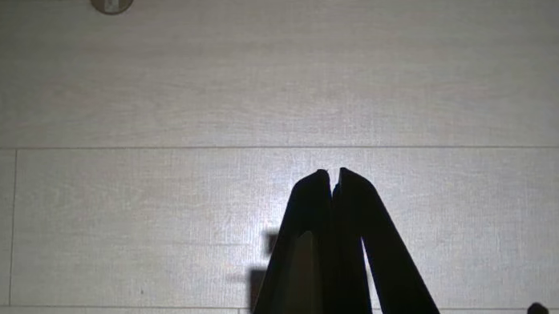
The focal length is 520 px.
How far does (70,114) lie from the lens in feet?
2.19

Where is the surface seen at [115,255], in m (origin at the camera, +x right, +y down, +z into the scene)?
(-0.200, 0.120, 0.634)

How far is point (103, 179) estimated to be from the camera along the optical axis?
652 millimetres

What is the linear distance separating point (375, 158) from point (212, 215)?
211mm

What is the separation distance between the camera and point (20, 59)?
0.68 metres

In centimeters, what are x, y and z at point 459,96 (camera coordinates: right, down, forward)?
(22.1, -7.4, 64.9)

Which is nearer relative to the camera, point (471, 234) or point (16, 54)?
point (471, 234)

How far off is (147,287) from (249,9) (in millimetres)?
368

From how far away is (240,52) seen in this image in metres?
0.67

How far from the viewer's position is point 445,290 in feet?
2.00

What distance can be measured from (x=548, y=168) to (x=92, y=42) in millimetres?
586

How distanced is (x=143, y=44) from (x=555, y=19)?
51.5 cm

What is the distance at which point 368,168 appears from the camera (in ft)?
2.12

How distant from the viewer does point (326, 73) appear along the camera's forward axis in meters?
0.66

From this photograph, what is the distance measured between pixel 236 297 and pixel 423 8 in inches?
16.75

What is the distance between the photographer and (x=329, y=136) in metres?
0.65

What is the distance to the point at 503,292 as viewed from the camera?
605mm

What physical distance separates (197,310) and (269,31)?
14.01 inches

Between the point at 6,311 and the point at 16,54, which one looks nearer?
the point at 6,311

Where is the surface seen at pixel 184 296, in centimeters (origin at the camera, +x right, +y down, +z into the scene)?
(-11.5, 16.9, 62.2)
